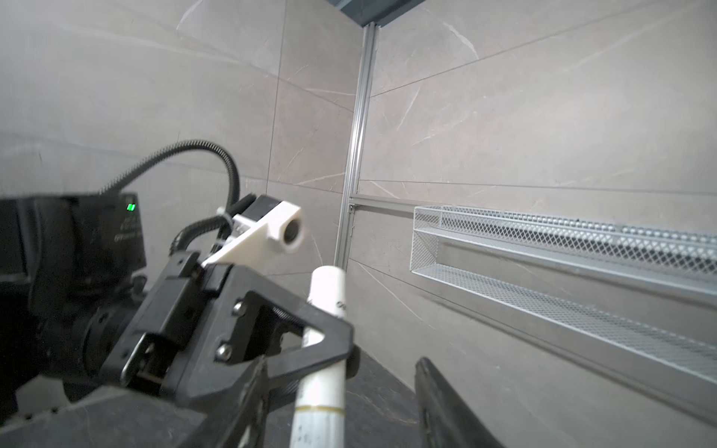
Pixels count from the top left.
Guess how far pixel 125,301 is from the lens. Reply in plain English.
Its depth is about 6.5 inches.
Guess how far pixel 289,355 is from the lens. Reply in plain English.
Its depth is about 4.9 inches.
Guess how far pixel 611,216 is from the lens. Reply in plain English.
Its depth is about 15.4 inches.
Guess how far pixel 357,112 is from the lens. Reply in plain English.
Its depth is about 33.2 inches.
